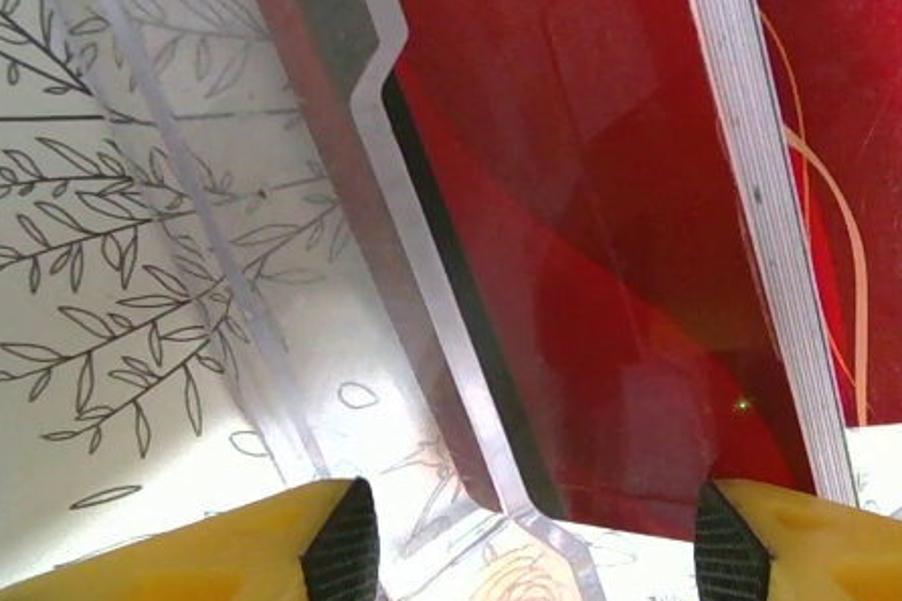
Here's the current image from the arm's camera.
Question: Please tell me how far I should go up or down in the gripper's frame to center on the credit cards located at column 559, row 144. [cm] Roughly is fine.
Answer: 4 centimetres up

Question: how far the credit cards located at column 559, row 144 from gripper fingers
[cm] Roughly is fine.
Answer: 4 centimetres

